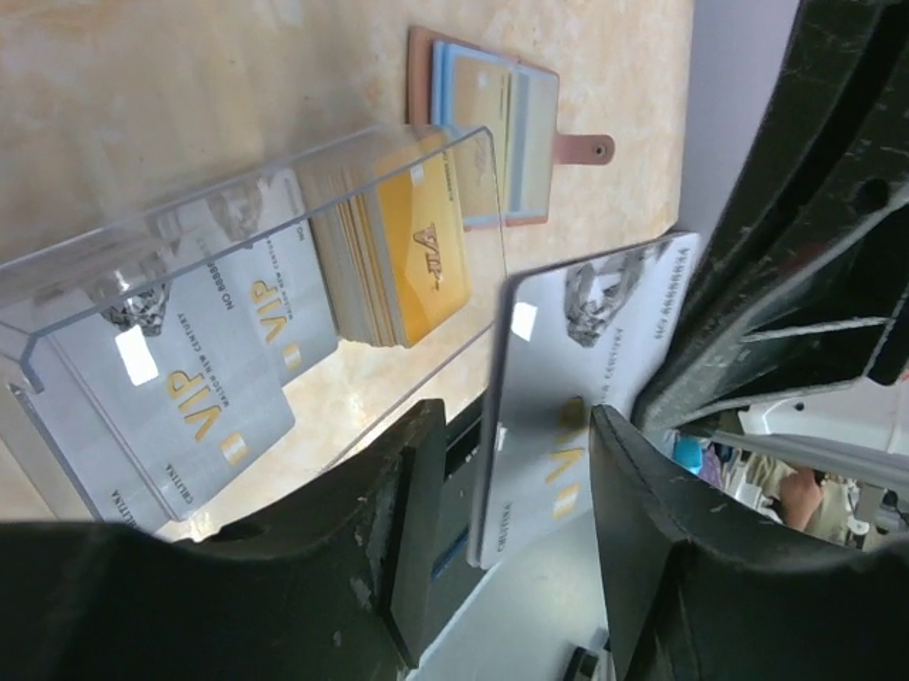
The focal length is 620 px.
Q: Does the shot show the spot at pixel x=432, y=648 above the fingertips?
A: No
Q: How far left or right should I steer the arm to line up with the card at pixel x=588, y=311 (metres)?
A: Right by 0.016 metres
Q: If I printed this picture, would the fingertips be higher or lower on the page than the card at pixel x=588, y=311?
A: Lower
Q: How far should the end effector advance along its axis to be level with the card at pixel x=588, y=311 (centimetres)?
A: About 0.7 centimetres
